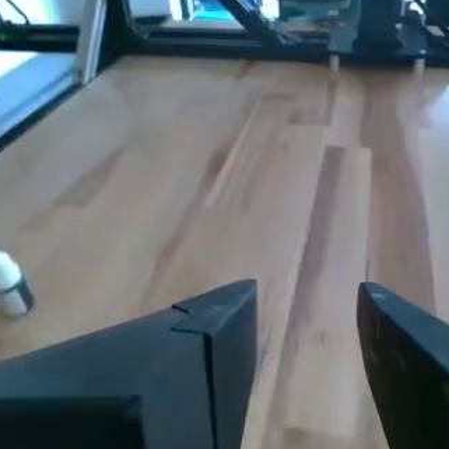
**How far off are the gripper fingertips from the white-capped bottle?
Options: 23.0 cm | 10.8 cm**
23.0 cm

